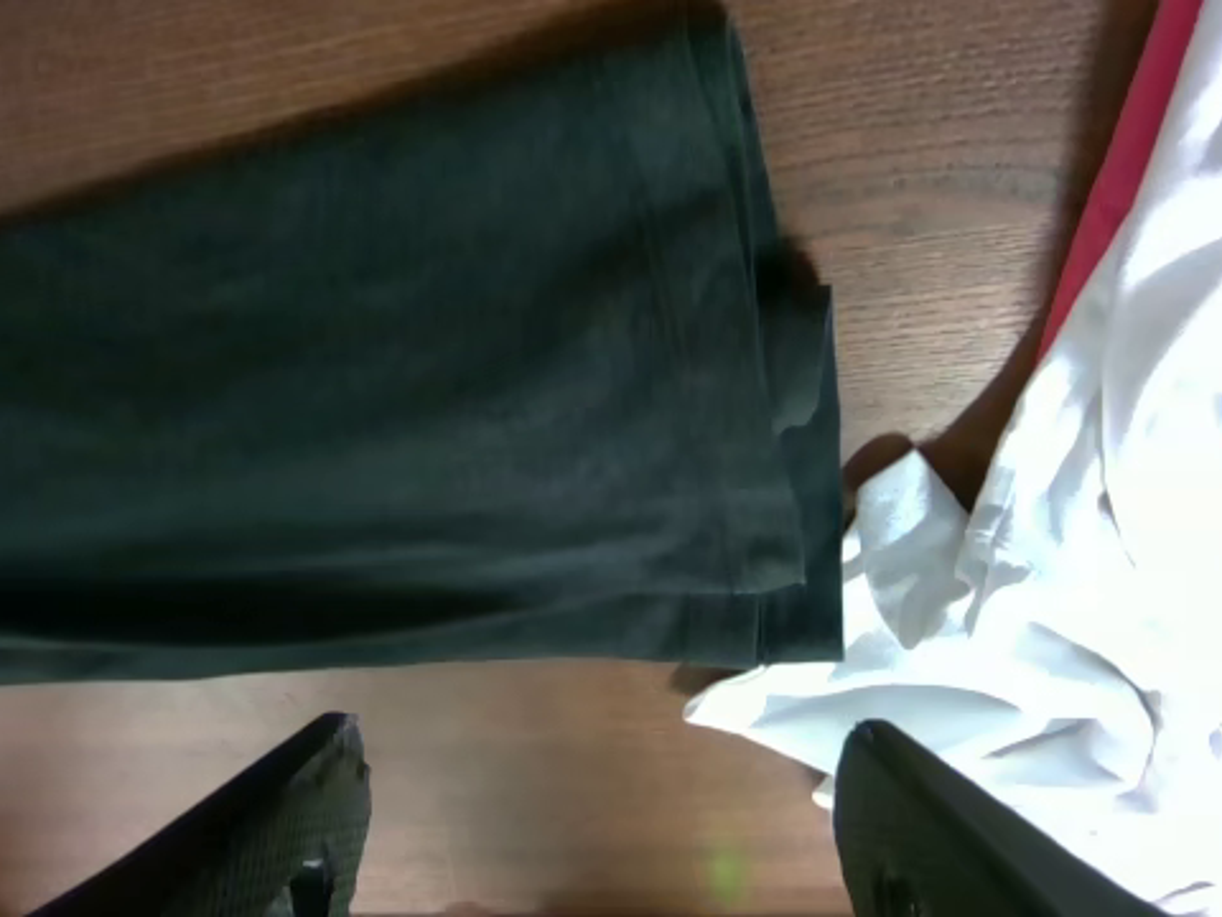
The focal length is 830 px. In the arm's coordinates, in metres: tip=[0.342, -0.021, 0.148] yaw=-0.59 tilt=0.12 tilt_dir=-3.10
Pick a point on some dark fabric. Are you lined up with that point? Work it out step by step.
Dark fabric: pixel (367, 398)
Spot straight below the gripper: (659, 328)
Error right in the picture ≈ -0.087 m
Error up in the picture ≈ -0.030 m
Picture right, in the arm's axes = (cos(yaw), sin(yaw)) = (cos(-0.59), sin(-0.59)) = (0.831, -0.556)
Picture up, in the arm's axes = (-sin(yaw), cos(yaw)) = (0.556, 0.831)
Move = error right · picture right + error up · picture up = -0.087 · (0.831, -0.556) + (-0.030) · (0.556, 0.831) = (-0.089, 0.023) m
Goal = tip + move = (0.342, -0.021) + (-0.089, 0.023) = (0.253, 0.002) m
Length of the move = √((-0.089)² + 0.023²) = 0.092 m
Lined up (within 0.02 m)? 0.092 ≥ 0.02, so no
